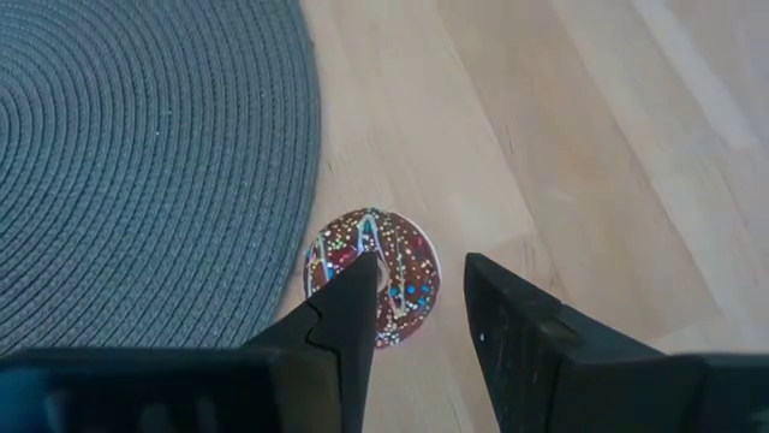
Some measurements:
Operator: How far off is the sprinkled mini donut from the hand's fingertips, in cm? Reply in plain English.
Robot: The Euclidean distance from the gripper fingertips to the sprinkled mini donut is 2.5 cm.
